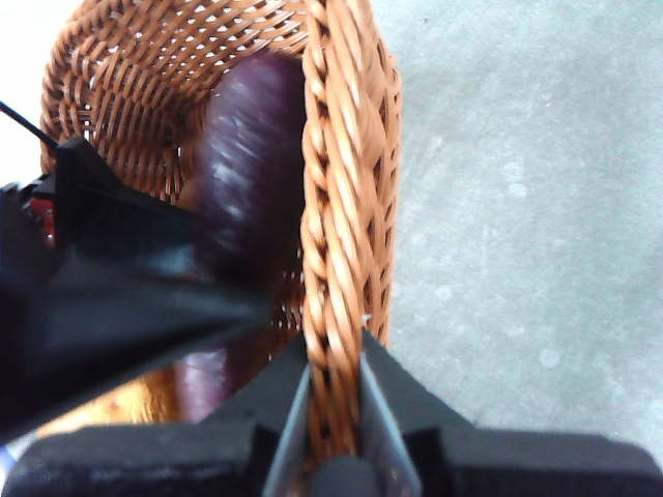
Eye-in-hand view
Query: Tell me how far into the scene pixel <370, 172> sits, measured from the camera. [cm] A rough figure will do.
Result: 12 cm
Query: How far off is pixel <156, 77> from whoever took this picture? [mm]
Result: 250 mm
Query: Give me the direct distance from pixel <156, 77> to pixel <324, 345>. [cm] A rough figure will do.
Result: 20 cm
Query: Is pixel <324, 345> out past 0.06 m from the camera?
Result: yes
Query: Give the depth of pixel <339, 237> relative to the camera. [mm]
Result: 108 mm
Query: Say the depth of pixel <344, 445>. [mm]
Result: 109 mm
